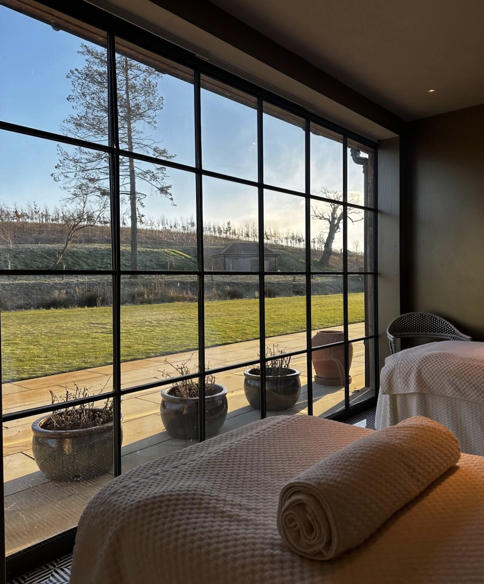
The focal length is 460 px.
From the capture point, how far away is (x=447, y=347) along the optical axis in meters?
2.96

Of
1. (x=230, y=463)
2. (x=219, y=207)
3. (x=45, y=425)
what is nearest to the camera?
(x=230, y=463)

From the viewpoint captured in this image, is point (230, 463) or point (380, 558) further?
point (230, 463)

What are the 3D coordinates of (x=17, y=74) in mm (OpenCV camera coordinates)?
(-868, -842, 1791)

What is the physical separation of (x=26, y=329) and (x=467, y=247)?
3399 millimetres

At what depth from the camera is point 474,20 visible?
2.42 m

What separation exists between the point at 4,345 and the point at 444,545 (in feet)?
5.19

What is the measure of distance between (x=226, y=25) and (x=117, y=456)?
2.16m

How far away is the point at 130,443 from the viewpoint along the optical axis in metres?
2.16

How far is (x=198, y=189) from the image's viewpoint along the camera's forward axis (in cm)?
246

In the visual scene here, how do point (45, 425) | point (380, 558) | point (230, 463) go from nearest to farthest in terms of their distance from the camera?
point (380, 558) → point (230, 463) → point (45, 425)

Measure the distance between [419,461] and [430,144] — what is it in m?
3.52

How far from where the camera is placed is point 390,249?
13.4ft

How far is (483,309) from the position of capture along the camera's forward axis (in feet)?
12.3

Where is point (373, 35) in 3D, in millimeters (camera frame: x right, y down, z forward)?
(731, -1429, 2576)

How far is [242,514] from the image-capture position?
1.01 meters

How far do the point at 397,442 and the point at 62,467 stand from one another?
1.42 m

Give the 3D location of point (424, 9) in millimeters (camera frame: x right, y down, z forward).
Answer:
(917, -1419, 2322)

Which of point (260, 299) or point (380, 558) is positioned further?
point (260, 299)

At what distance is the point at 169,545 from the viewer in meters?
0.95

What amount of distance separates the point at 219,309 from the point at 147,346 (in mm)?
518

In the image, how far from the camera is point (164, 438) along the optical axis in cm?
232

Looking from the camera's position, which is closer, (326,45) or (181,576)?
(181,576)
